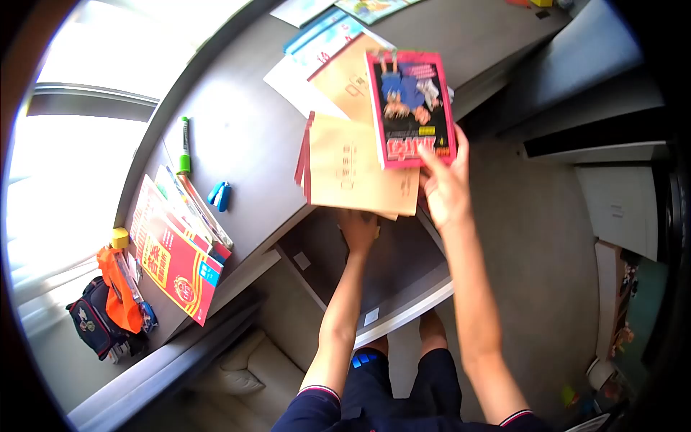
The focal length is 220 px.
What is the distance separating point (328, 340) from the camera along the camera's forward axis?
37.9cm

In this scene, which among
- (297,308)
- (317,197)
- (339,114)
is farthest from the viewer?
(297,308)

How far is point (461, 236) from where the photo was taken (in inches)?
10.87

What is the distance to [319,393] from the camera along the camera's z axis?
24.5cm

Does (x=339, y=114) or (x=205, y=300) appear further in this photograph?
(x=205, y=300)

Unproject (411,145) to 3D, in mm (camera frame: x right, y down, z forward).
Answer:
(97, -116, 304)

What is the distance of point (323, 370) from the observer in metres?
0.31

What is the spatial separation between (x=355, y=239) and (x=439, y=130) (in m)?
0.36

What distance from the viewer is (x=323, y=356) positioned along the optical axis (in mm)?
339

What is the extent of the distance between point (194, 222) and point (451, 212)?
0.47 metres

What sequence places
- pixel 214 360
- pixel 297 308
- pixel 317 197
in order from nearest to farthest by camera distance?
pixel 317 197 < pixel 214 360 < pixel 297 308

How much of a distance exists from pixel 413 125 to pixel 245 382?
147.6 centimetres

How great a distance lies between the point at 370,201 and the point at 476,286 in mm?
211

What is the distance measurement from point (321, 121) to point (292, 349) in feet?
4.94

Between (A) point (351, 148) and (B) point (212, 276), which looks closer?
(A) point (351, 148)

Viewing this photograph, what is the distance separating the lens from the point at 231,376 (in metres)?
0.94

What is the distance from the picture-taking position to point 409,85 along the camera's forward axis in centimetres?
27.4

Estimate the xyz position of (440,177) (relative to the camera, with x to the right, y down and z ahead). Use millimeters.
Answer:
(130, -63, 282)

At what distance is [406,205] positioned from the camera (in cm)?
34.2

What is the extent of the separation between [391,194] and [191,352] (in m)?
1.06

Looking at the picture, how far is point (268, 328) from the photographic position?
1380 millimetres

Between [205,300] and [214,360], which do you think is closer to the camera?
[205,300]

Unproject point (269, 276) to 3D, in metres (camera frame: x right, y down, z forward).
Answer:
(-0.517, 0.354, 1.405)
